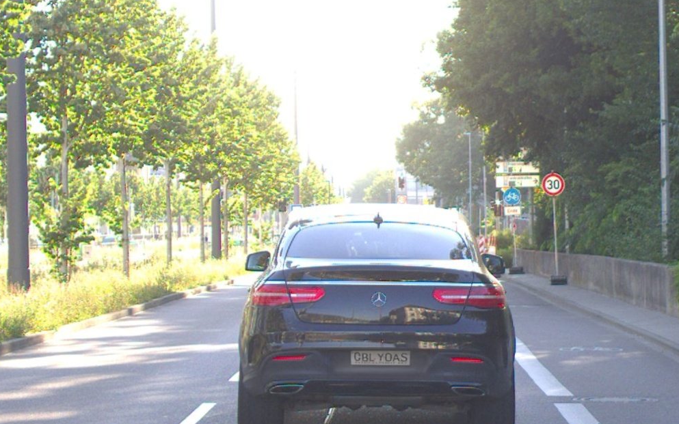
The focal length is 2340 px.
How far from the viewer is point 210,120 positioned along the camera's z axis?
204ft

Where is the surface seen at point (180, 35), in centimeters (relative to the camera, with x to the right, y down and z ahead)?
(-356, -391, 5270)

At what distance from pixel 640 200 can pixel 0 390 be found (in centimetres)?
3601

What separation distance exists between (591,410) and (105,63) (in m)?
23.9

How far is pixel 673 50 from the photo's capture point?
48908 millimetres

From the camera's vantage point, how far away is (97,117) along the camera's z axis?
43.4m

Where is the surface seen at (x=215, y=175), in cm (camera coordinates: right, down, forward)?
(-386, -111, 7326)

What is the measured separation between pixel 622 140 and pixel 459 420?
135 feet

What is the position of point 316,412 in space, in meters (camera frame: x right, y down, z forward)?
(-0.16, 1.41, 16.58)

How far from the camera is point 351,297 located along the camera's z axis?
1573cm

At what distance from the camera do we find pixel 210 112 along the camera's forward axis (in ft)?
205

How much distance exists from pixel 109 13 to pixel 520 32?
2351cm

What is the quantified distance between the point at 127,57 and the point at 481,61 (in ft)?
109

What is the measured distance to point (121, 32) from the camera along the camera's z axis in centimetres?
4320

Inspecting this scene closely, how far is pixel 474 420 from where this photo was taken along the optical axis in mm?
16621

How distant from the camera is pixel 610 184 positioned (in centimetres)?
6216

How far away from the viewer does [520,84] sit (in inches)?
2586
